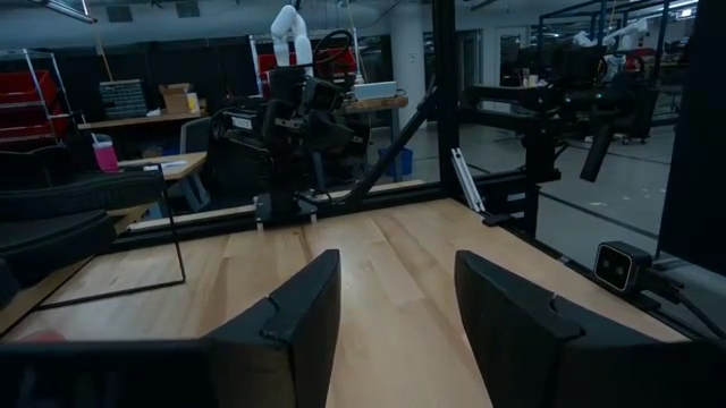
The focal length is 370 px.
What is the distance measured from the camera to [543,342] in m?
0.06

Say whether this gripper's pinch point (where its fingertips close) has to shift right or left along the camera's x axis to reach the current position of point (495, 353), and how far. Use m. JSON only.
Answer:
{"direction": "right", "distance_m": 0.019}

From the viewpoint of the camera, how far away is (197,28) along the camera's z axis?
152.97 inches

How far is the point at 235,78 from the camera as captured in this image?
3944 mm

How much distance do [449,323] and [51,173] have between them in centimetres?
50.6

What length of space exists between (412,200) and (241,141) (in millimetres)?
394

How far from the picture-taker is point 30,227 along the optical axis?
0.29 m

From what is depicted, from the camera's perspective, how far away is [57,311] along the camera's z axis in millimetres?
510

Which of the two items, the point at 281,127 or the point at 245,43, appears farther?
the point at 245,43

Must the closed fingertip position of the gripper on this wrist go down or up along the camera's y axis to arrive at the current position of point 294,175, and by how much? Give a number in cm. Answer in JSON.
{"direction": "up", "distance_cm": 8.4}

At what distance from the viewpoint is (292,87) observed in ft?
2.06

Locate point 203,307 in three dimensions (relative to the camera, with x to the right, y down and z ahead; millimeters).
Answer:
(-215, 134, 485)

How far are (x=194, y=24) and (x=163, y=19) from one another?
309 millimetres

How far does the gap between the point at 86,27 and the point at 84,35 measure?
0.271 feet

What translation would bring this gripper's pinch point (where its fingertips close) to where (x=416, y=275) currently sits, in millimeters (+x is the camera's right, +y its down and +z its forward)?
(61, 77, 402)

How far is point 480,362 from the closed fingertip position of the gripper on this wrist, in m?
0.03

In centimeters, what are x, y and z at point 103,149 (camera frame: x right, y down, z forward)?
(-131.4, -29.2, 182.6)

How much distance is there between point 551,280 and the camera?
46.8 centimetres

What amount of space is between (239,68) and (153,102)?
3.187ft

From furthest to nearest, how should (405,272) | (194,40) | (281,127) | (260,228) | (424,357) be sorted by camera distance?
(194,40)
(260,228)
(281,127)
(405,272)
(424,357)

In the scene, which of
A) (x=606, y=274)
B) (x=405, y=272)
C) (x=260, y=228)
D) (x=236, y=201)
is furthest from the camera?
(x=236, y=201)

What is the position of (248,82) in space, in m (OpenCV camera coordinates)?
(-1.264, -1.359, 3.972)

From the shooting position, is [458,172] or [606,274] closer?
[606,274]

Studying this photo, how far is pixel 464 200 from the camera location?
800 millimetres

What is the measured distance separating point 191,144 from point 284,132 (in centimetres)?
214.1

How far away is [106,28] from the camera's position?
12.393ft

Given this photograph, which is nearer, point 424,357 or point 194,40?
point 424,357
